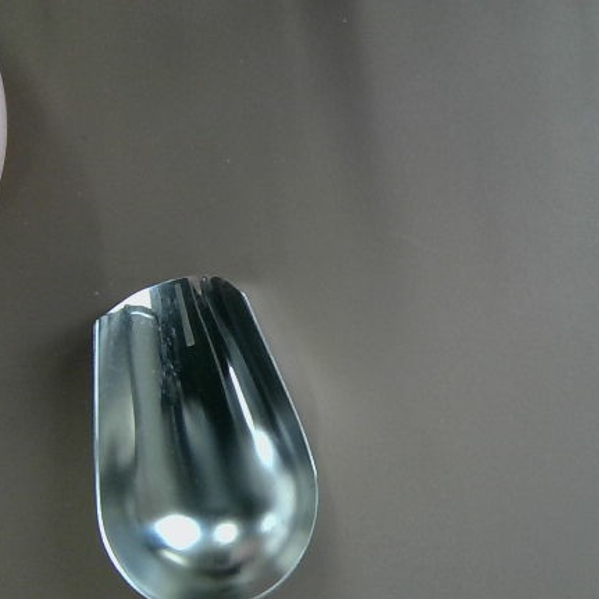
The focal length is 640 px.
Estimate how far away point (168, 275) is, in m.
0.307
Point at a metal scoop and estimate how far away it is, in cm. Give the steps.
Location: (202, 445)
Edge pixels: (95, 475), (316, 469)
Size in the image = sqrt((316 - 95)^2 + (475 - 469)^2) = 221 px
Real size: about 9.7 cm
Distance = focal length * real size / size in the image = 640 * 9.7 / 221 = 28.1 cm
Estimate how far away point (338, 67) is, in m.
0.296
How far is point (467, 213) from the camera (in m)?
0.306
